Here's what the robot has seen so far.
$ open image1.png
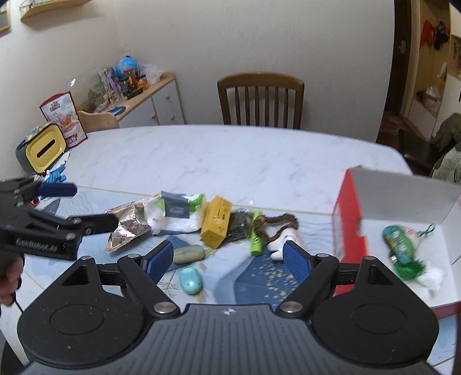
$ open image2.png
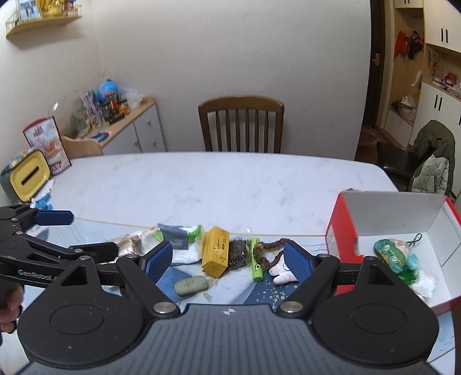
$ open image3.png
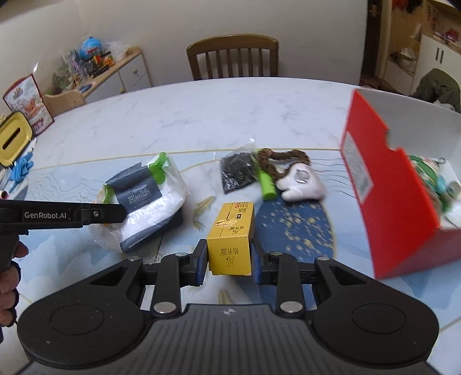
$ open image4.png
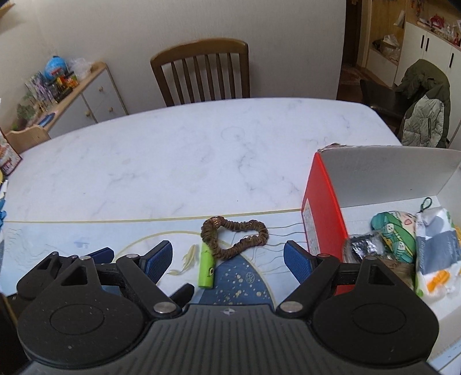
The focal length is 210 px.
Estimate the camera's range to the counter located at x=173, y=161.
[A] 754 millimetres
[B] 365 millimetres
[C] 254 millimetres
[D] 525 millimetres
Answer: [B] 365 millimetres
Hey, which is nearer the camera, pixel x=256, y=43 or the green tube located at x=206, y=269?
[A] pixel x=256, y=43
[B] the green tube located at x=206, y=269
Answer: [B] the green tube located at x=206, y=269
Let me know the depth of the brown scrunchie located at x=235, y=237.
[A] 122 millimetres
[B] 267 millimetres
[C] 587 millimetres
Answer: [B] 267 millimetres
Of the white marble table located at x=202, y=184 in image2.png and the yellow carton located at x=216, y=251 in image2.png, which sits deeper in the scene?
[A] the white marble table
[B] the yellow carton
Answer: [A] the white marble table
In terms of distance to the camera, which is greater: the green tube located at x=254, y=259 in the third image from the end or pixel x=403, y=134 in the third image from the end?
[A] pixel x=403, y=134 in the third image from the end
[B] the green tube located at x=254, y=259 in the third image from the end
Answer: [A] pixel x=403, y=134 in the third image from the end
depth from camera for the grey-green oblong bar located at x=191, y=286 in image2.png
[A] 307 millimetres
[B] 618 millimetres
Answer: [A] 307 millimetres
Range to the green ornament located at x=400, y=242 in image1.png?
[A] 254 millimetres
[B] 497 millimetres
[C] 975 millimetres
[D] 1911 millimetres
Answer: [A] 254 millimetres
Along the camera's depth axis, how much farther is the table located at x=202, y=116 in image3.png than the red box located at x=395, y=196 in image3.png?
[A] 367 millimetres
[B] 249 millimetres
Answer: [B] 249 millimetres
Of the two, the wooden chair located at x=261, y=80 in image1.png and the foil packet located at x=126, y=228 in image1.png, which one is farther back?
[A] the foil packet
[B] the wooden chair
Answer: [B] the wooden chair
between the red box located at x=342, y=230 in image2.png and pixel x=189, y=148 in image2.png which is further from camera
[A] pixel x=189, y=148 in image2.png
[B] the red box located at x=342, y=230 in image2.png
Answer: [A] pixel x=189, y=148 in image2.png
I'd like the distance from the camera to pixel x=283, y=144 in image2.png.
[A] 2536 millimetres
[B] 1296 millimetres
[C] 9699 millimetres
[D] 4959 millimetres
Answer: [B] 1296 millimetres
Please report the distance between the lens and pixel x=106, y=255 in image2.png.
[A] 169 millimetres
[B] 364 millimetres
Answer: [A] 169 millimetres
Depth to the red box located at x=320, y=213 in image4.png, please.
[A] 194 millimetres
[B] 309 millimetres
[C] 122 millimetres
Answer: [A] 194 millimetres
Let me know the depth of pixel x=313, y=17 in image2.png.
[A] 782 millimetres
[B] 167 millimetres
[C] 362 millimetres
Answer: [A] 782 millimetres
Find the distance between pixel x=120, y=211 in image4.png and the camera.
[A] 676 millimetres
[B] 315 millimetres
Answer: [B] 315 millimetres
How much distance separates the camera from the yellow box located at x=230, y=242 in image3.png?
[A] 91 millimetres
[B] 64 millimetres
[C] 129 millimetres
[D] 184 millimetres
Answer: [C] 129 millimetres
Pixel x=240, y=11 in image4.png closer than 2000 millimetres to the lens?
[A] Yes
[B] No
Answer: [A] Yes
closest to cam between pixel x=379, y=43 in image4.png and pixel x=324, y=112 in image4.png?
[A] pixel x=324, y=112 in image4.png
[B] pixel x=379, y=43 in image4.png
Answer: [A] pixel x=324, y=112 in image4.png
